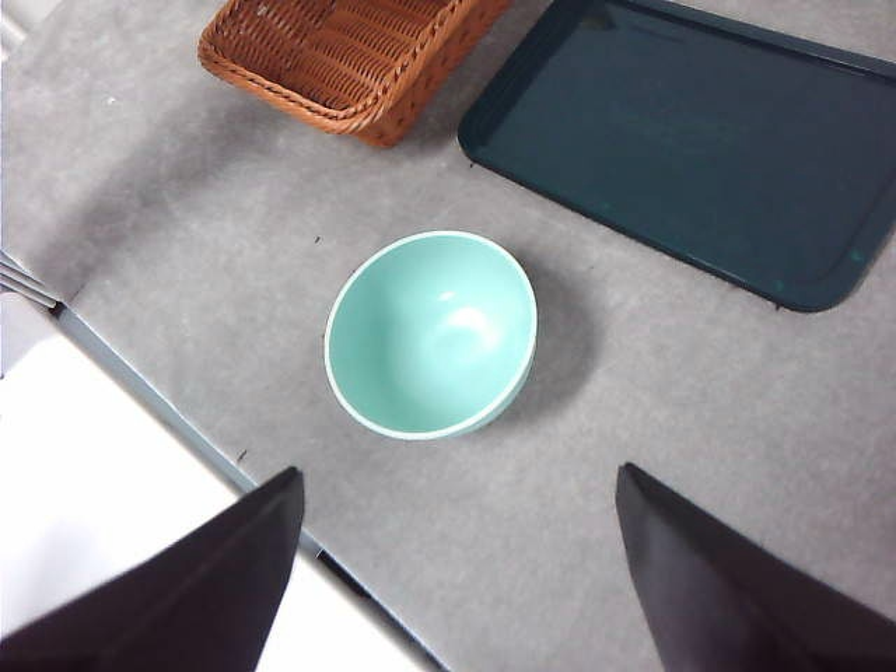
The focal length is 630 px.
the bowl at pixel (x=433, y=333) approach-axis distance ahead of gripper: 25.8 centimeters
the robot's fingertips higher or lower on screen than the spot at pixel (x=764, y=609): Higher
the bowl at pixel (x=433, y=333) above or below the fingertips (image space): Above
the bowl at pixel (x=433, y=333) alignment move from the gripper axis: Left: 1.6 centimeters, then down: 6.8 centimeters
